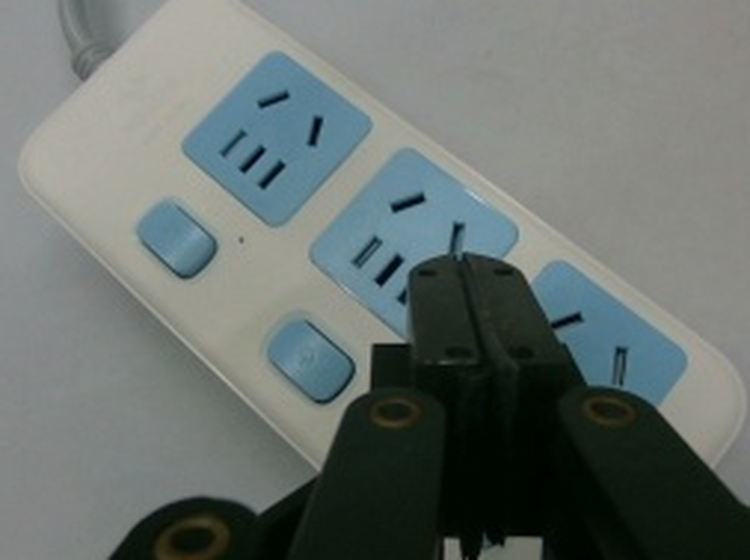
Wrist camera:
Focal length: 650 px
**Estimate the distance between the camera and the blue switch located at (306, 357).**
13.3 centimetres

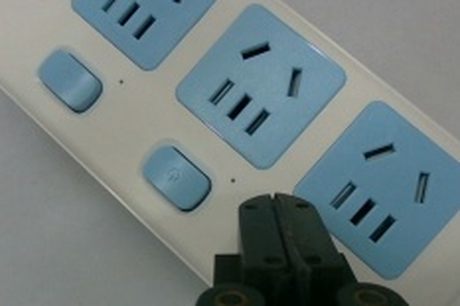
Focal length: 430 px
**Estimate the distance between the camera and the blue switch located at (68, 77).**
12.0 centimetres

